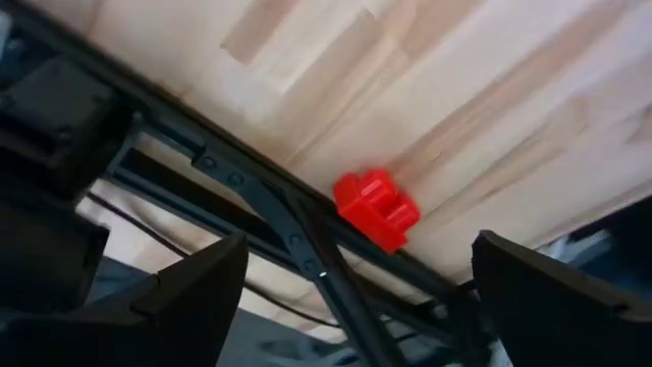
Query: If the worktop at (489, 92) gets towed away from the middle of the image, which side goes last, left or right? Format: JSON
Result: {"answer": "left"}
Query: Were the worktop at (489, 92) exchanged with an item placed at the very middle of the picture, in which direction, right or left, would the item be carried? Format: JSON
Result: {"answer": "right"}
